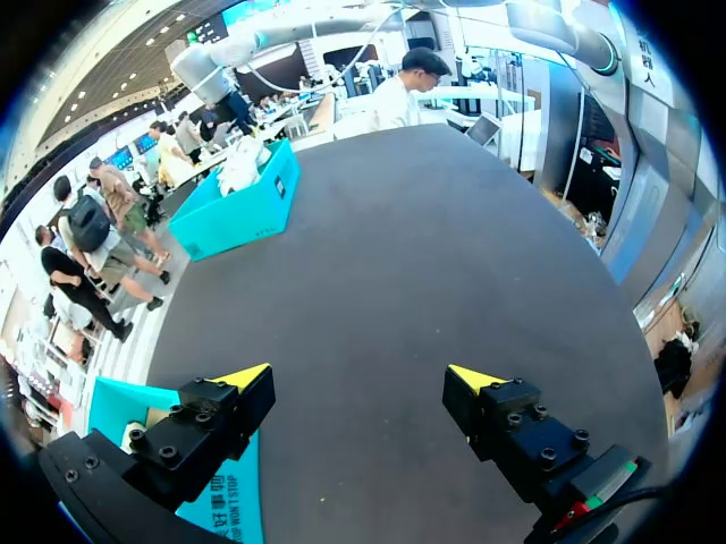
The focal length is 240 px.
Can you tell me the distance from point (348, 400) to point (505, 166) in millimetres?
710

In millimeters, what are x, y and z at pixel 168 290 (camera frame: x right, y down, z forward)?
(-1956, 132, 1868)

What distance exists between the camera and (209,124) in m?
3.087

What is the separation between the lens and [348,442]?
0.762 ft

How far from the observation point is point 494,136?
0.995 metres

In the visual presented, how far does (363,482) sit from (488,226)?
463 mm

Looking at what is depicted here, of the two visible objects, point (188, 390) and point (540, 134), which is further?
point (540, 134)

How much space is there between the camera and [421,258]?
1.287 ft

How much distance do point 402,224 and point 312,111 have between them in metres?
3.911

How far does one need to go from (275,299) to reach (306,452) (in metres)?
0.259

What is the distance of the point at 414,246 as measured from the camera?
415 mm

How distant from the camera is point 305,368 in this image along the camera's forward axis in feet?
1.008

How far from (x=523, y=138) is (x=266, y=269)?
206.0cm

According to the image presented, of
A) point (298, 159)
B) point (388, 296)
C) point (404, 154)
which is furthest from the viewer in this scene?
point (298, 159)

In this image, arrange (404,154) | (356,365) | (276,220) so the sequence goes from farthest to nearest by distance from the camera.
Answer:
(404,154)
(276,220)
(356,365)

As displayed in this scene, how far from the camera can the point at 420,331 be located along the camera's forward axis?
310 millimetres

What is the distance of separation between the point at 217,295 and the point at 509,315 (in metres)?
0.540

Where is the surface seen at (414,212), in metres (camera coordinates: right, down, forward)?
(0.112, -0.136, 0.478)

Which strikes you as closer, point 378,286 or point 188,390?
point 188,390

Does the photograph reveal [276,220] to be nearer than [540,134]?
Yes

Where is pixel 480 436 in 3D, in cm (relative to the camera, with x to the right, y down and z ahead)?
(4.4, 5.8, 6.5)

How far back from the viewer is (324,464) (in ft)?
0.713

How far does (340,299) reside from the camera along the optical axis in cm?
37.3
